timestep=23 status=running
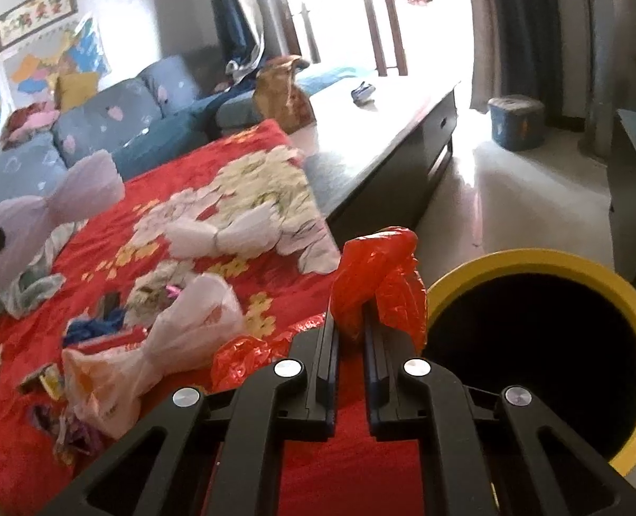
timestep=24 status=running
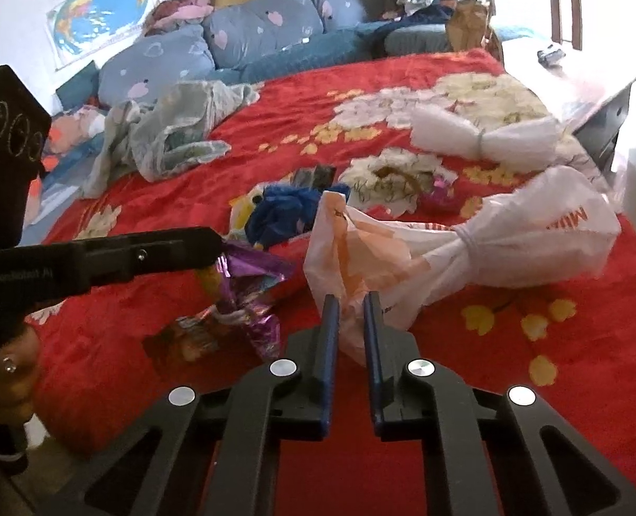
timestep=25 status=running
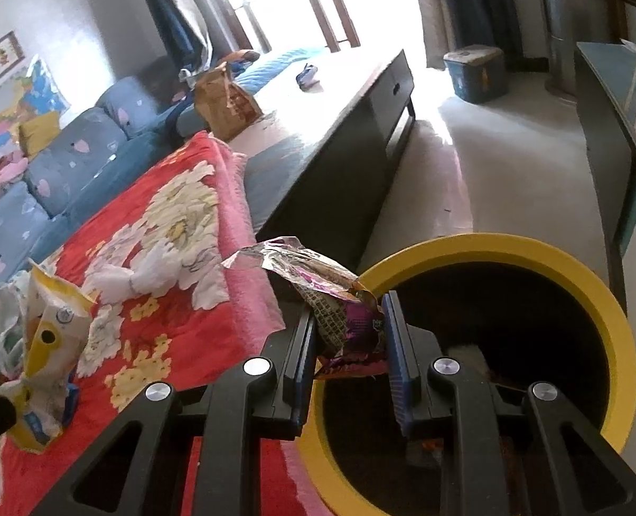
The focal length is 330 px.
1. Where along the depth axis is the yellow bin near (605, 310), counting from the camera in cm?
17.5 cm
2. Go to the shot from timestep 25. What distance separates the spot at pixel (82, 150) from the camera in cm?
205.4 cm
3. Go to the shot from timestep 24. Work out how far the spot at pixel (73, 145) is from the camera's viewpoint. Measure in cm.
159.8 cm
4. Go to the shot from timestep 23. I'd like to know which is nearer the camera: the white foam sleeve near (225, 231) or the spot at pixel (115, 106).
The white foam sleeve near (225, 231)
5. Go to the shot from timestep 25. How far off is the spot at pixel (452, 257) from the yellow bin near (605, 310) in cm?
15.1 cm
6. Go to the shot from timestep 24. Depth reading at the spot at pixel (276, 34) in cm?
213.9 cm
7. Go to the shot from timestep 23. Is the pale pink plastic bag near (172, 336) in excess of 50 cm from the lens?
No
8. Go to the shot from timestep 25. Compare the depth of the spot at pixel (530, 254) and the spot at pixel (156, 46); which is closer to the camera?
The spot at pixel (530, 254)
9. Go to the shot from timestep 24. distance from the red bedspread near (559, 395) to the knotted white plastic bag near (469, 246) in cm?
8.9 cm
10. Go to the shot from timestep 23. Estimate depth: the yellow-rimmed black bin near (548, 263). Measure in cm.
28.9 cm
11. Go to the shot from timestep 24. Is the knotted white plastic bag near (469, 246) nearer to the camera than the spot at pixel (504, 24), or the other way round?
The knotted white plastic bag near (469, 246)
